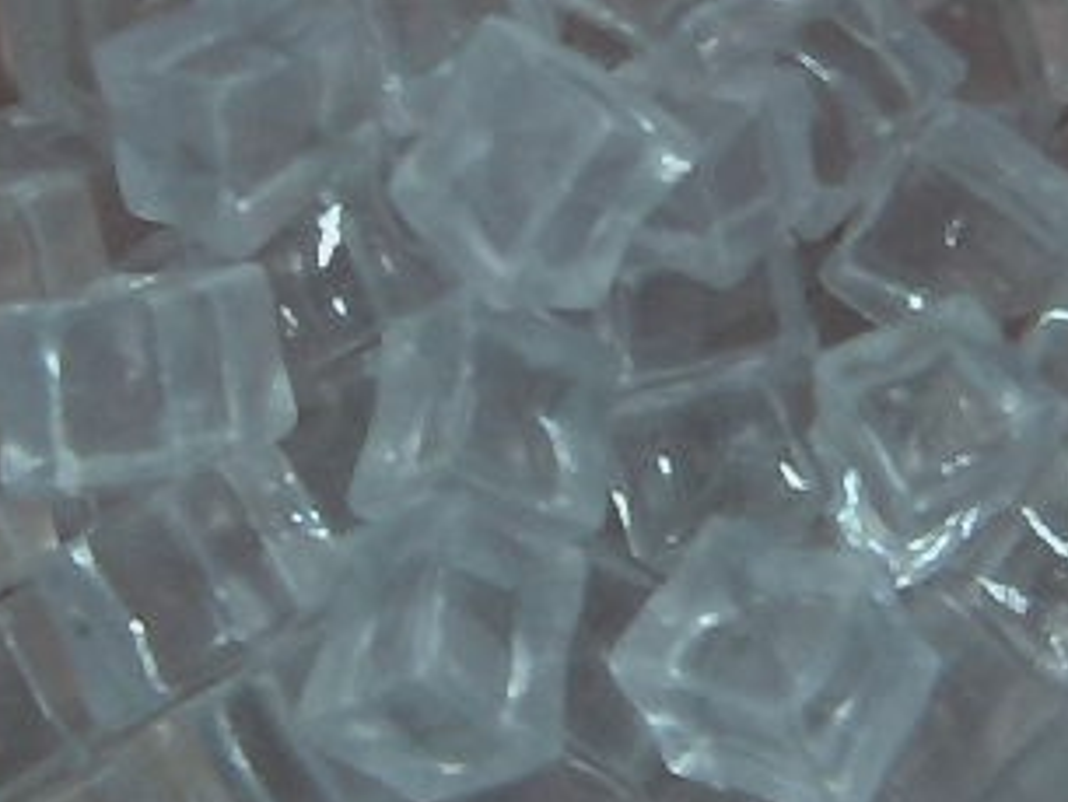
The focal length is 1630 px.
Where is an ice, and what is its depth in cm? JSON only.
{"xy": [775, 667], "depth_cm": 18.9}
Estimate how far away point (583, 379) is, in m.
0.195
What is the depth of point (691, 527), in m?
0.198
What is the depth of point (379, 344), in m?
0.197
